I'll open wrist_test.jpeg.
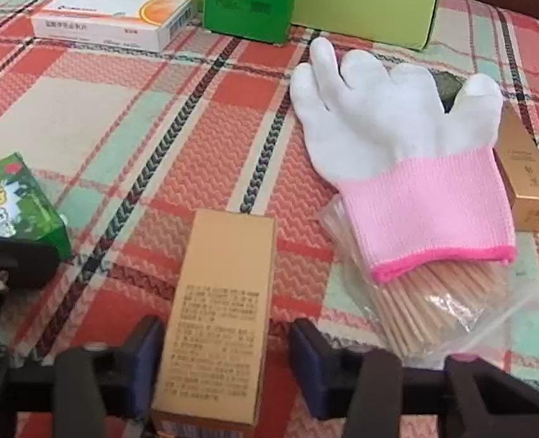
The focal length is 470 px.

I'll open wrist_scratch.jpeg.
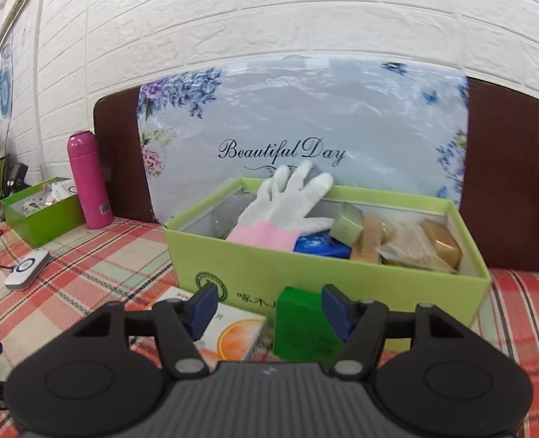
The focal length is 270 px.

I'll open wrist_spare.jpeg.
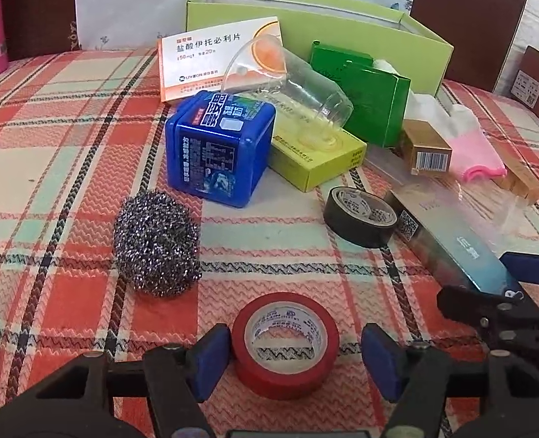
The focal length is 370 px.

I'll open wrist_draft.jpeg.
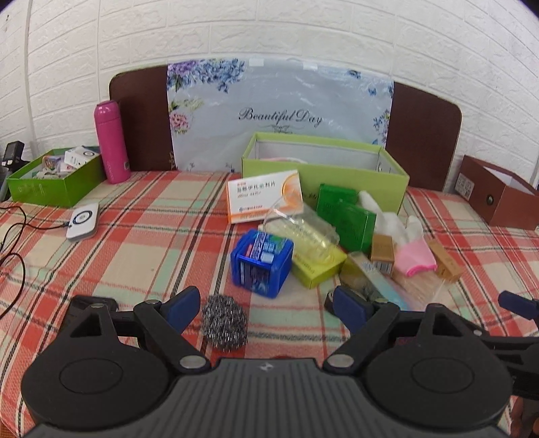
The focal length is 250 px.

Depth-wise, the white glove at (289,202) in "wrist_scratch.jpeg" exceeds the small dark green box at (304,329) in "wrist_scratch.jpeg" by 9.5 cm.
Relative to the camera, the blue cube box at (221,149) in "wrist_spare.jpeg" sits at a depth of 20.4 cm.
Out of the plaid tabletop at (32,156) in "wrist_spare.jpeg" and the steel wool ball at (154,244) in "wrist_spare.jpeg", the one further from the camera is the plaid tabletop.
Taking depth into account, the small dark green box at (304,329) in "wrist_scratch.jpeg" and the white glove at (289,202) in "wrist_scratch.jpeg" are 13.6 cm apart.
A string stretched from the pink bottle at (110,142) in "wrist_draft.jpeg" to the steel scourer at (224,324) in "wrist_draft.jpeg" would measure 48.3 cm.
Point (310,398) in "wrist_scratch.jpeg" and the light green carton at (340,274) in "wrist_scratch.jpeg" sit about 14.0 cm from each other.
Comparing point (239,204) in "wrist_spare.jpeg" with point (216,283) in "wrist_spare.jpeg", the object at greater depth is point (239,204) in "wrist_spare.jpeg".
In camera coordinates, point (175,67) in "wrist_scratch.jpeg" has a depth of 36.8 cm.
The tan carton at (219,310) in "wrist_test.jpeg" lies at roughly 13.3 cm from the camera.
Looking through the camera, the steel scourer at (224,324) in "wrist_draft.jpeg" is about 20.3 cm away.
